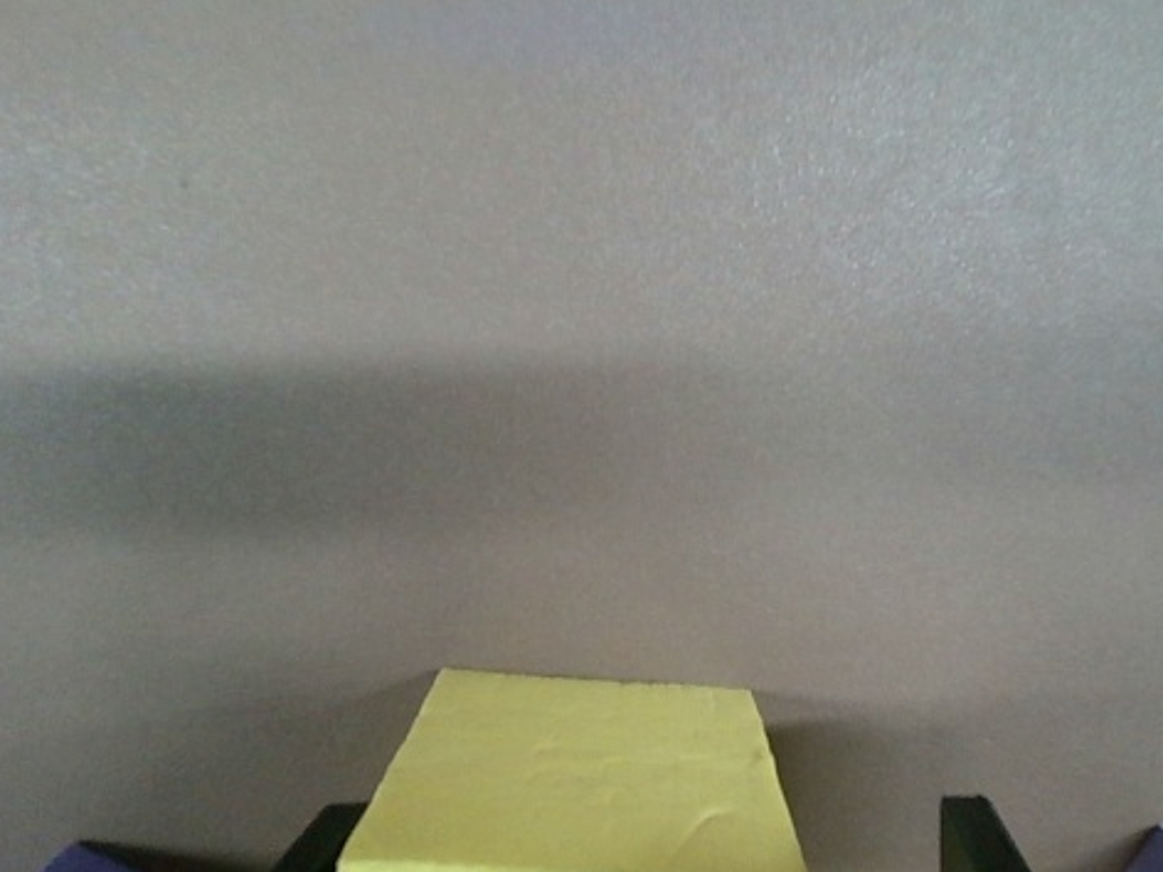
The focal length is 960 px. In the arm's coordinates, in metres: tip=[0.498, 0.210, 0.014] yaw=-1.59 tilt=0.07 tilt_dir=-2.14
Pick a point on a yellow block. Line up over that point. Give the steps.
Yellow block: at (580, 848)
Where the gripper would land: (662, 814)
Offset right in the picture: about -0.010 m
Offset up in the picture: about 0.016 m, after correcting for the viewing angle (in raw pixels, the point is below the landing spot)
Picture right, in the arm's axes = (cos(yaw), sin(yaw)) = (cos(-1.59), sin(-1.59)) = (-0.019, -1.000)
Picture up, in the arm's axes = (-sin(yaw), cos(yaw)) = (1.000, -0.019)
Move = offset right * picture right + offset up * picture up = -0.010 * (-0.019, -1.000) + 0.016 * (1.000, -0.019) = (0.016, 0.010) m
Target = tip + move = (0.498, 0.210) + (0.016, 0.010) = (0.514, 0.220) m
Distance to move = sqrt(0.016^2 + 0.010^2) = 0.019 m
Lined up before the move (within 0.02 m)? 0.019 < 0.02, so yes
